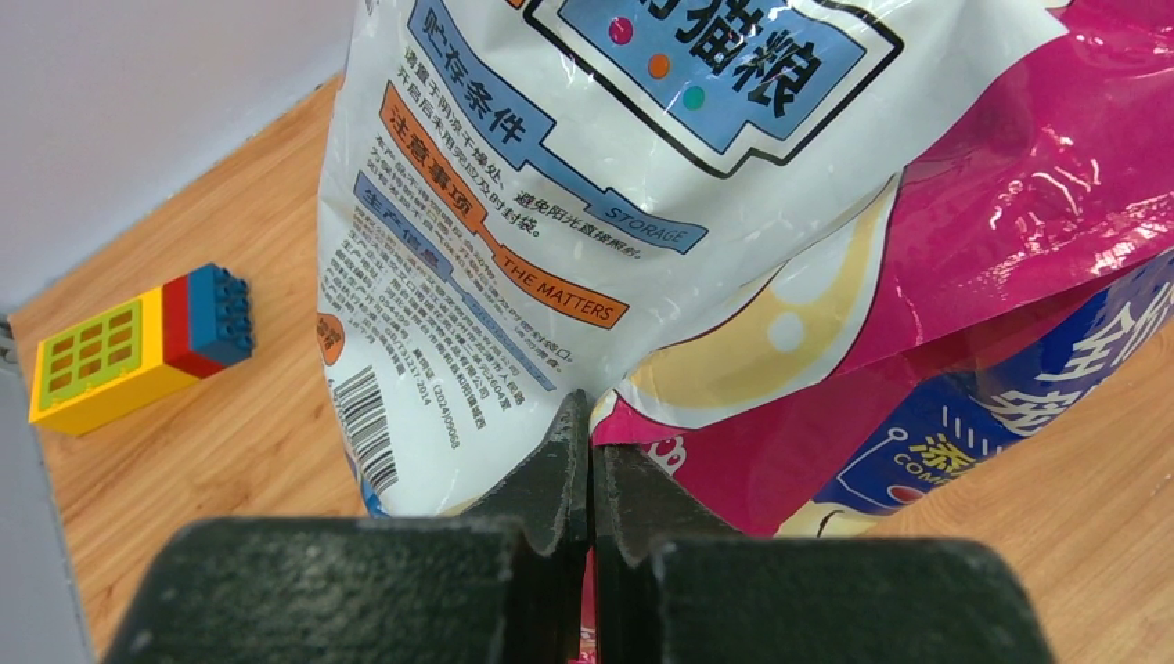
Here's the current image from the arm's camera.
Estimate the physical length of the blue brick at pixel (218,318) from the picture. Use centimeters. Roughly 6.6 centimeters
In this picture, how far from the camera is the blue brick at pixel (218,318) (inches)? Roughly 15.2 inches
